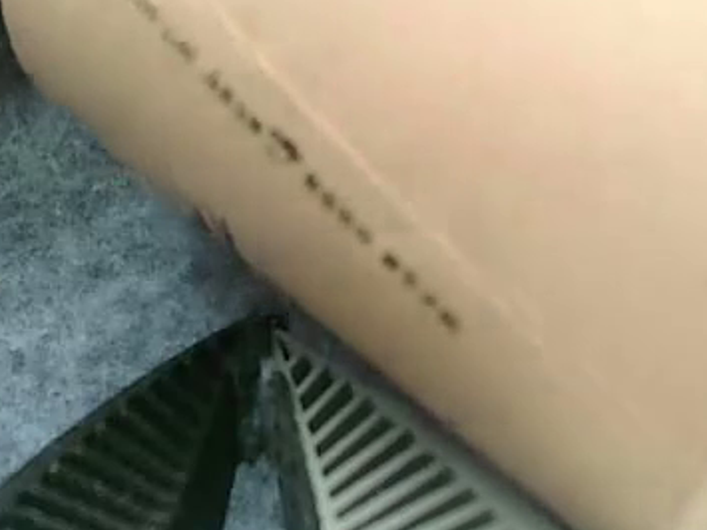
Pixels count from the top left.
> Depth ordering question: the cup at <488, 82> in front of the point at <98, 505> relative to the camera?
yes
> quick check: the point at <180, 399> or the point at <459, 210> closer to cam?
the point at <459, 210>
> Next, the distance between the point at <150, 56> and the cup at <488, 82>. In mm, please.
37 mm
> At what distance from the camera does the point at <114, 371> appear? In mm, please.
145 mm
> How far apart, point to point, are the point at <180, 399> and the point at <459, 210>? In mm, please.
54 mm
